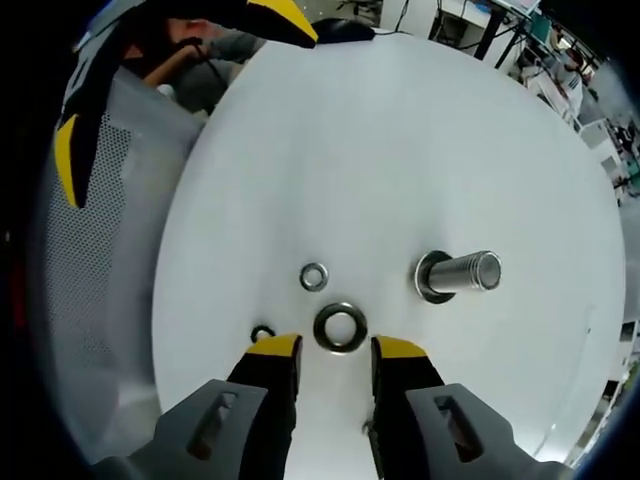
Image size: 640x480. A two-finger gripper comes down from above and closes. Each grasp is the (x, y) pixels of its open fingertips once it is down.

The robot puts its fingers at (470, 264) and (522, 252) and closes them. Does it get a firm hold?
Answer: No

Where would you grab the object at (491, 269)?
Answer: [[447, 240], [453, 311]]

